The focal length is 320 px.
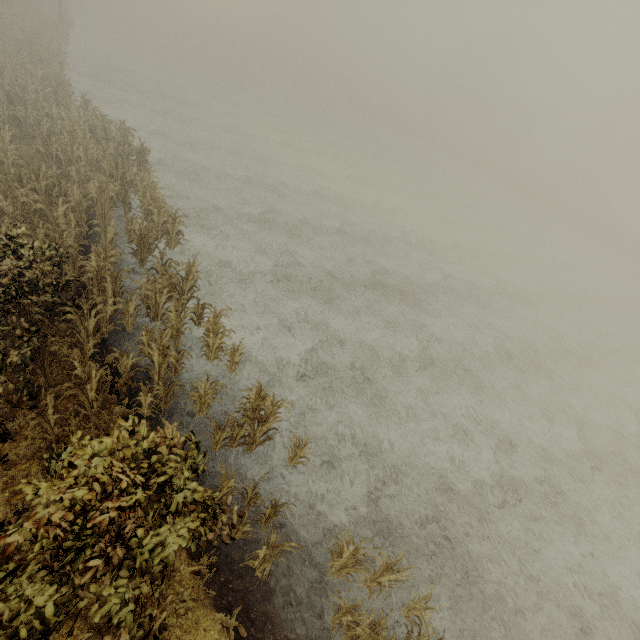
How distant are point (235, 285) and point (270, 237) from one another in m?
4.64

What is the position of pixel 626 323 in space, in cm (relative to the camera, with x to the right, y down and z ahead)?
(2324, 27, 2427)

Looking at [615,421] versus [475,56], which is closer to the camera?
[615,421]

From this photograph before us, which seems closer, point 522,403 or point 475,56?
point 522,403

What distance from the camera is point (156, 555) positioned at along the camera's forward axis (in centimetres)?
375

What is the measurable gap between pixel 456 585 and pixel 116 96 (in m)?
34.2

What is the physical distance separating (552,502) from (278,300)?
1167 centimetres

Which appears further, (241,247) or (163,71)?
(163,71)

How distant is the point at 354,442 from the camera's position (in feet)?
31.2

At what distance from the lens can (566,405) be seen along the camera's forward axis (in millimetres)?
14281

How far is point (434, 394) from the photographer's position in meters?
12.1

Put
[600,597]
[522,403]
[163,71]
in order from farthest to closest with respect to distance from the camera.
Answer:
[163,71] > [522,403] > [600,597]

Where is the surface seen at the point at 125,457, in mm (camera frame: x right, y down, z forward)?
(-2688, 1900, 4422)

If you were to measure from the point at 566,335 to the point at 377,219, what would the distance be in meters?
14.2

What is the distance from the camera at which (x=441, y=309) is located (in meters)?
16.8

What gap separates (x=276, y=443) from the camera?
8.71m

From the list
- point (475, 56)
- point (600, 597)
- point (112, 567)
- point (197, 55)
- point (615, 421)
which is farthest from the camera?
point (475, 56)

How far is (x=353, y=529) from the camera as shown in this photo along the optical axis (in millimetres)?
7789

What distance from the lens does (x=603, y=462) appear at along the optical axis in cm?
1240

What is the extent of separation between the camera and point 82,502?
175 inches

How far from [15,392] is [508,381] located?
16.7 metres
